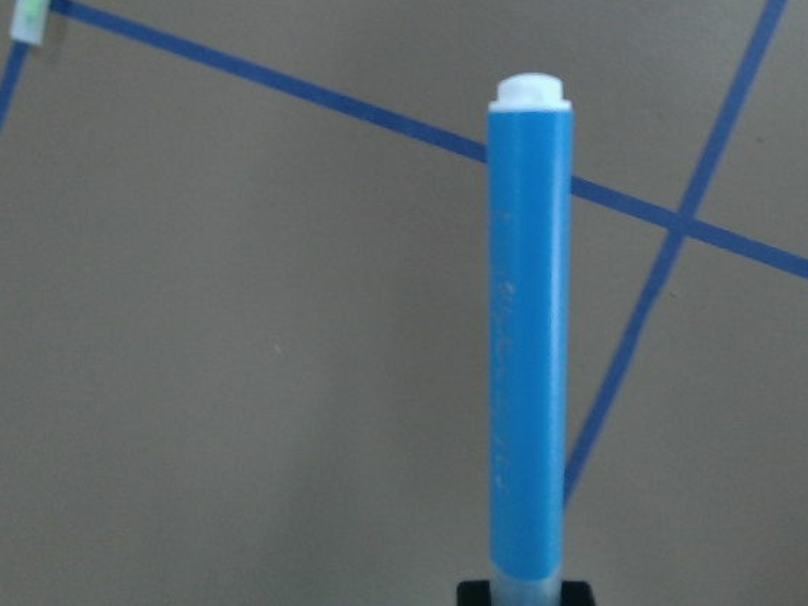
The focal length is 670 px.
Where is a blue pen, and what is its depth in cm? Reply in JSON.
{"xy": [528, 115], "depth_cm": 11.5}
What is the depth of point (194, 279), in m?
0.390
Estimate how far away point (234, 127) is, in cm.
38.3
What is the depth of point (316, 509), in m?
0.393
